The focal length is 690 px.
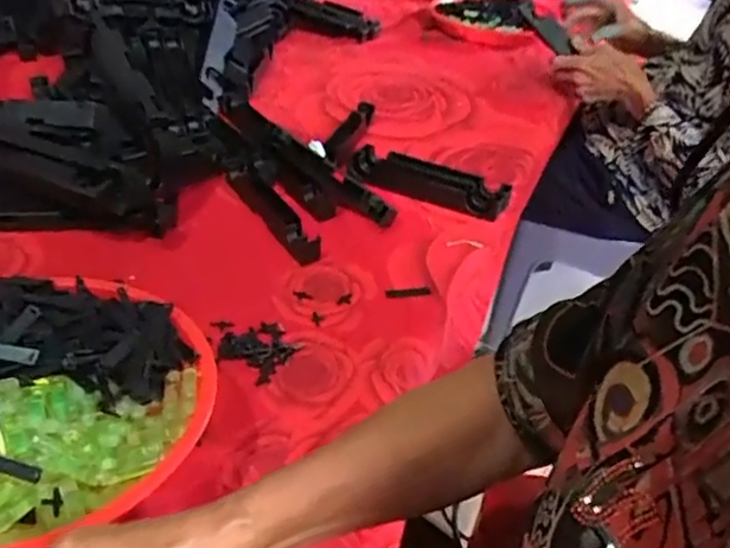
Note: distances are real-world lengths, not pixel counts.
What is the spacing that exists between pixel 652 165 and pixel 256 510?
0.906m

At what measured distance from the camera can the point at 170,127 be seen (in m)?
0.883

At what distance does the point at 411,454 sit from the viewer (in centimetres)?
39.7

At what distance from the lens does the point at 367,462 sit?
15.14 inches

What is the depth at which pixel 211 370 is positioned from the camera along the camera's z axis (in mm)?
495

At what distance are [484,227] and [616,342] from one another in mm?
488

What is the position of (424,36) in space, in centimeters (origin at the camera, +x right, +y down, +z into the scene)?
(11.4, -45.3, 132.2)

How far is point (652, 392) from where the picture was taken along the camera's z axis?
281 mm

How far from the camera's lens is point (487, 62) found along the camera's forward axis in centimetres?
123.8

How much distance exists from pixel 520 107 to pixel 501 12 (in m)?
0.351

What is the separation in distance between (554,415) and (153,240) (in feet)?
1.681

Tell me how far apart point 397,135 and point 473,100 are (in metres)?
0.181

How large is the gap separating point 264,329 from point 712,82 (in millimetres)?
738

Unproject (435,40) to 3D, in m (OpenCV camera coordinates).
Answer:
(0.132, -0.436, 1.296)

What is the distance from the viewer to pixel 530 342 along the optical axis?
0.398 meters

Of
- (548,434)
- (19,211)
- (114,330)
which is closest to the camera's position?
(548,434)

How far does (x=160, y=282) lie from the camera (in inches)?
29.85

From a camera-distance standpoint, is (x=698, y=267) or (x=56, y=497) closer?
(x=698, y=267)

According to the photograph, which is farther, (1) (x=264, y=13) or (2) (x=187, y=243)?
(1) (x=264, y=13)

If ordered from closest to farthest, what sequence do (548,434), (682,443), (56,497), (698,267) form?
(682,443) → (698,267) → (548,434) → (56,497)

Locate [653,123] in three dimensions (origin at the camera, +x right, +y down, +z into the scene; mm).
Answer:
(418, -217, 1003)

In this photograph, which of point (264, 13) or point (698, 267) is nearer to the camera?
point (698, 267)

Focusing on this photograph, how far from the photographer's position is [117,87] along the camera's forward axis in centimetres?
93.1
